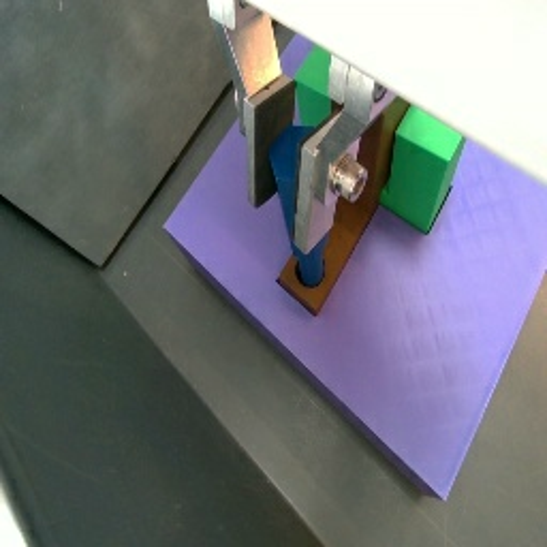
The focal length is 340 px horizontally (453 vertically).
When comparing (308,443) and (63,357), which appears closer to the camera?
(63,357)

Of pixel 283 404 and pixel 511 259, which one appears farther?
pixel 283 404

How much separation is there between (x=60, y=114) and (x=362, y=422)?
0.321m

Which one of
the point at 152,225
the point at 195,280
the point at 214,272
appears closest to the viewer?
the point at 214,272

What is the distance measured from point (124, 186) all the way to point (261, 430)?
22.3 cm

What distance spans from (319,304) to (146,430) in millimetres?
120

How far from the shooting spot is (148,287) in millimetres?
317

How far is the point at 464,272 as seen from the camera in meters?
0.203

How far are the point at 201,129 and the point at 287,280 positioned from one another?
20.9cm

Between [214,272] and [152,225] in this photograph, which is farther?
[152,225]

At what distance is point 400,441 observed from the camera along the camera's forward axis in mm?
183

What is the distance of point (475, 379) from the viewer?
0.603ft

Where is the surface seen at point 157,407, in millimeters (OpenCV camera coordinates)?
(-75, 67, 227)

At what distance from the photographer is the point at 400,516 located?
217 mm

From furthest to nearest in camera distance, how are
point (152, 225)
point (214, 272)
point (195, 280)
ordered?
point (152, 225) > point (195, 280) > point (214, 272)

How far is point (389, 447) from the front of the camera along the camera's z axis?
185 millimetres

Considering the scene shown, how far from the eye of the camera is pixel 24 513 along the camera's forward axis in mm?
122

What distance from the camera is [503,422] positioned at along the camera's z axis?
22.0 centimetres

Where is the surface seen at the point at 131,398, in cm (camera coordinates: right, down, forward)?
(-8.8, 6.0, 21.7)

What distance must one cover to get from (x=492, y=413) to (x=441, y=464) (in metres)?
0.077

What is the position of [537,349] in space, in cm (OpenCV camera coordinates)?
(18.7, 3.8, 22.9)

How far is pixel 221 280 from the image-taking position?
23.9 centimetres

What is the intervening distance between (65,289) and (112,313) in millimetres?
40
